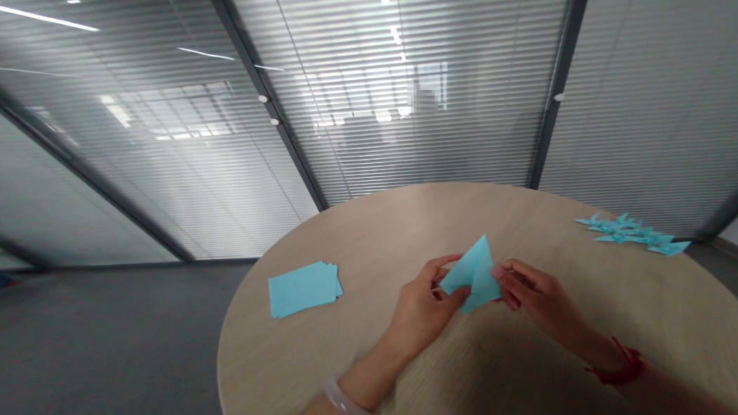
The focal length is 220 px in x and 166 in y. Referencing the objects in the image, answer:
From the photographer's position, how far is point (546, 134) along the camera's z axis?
31.84 inches

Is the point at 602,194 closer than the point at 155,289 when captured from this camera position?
Yes

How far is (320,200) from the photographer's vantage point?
125.7 cm

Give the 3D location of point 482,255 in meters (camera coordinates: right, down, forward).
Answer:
(0.141, 0.080, 0.259)

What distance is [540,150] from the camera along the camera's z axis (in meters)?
0.856

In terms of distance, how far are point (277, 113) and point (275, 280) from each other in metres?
0.852

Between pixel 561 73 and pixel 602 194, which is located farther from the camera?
pixel 602 194

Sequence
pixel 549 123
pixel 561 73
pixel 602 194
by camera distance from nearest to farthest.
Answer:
pixel 561 73 → pixel 549 123 → pixel 602 194

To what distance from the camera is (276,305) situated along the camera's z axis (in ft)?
1.376

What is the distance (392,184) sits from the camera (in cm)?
189.0

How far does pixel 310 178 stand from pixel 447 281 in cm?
98.9

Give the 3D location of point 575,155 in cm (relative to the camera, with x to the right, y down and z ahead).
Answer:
(91.3, -31.1, 83.2)

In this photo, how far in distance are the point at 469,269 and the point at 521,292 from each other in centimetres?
6.3

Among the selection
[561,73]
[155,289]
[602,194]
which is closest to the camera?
[561,73]

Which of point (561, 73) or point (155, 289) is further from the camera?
point (155, 289)

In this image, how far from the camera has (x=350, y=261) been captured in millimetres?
499

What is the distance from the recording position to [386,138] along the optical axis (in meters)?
2.153

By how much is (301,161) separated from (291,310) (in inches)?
34.00

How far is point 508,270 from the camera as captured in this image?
249 millimetres

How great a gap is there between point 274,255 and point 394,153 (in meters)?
1.671

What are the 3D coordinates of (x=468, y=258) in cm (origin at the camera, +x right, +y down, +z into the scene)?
(12.5, 8.6, 26.6)

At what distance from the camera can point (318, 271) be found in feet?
1.577

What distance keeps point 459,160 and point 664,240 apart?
4.677 ft
